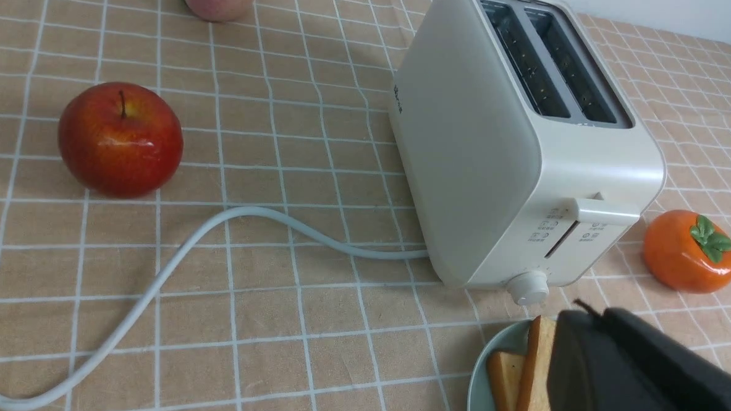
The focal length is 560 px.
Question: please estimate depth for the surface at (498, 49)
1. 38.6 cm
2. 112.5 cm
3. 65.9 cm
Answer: 1. 38.6 cm

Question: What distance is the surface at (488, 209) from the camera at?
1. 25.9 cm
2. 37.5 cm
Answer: 2. 37.5 cm

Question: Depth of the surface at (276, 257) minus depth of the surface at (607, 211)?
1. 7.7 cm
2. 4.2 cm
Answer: 1. 7.7 cm

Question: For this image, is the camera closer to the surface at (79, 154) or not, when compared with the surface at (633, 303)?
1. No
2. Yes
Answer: 2. Yes

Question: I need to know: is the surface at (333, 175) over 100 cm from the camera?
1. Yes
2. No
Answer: 2. No

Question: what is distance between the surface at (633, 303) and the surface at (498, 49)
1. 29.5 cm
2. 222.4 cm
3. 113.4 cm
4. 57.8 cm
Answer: 1. 29.5 cm

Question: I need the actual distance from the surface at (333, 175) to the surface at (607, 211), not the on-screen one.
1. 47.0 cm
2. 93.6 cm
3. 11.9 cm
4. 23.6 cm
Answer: 4. 23.6 cm

